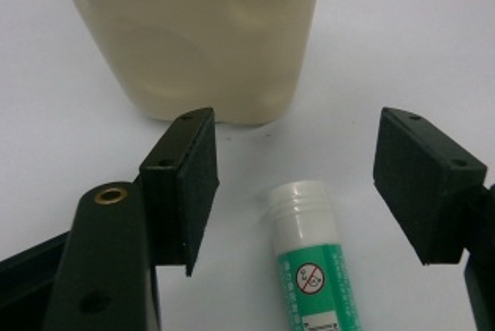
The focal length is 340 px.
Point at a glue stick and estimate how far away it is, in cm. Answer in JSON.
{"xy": [307, 247], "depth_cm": 12.3}
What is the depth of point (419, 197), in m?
0.08
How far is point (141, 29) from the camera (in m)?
0.12
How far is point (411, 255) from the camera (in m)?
0.15
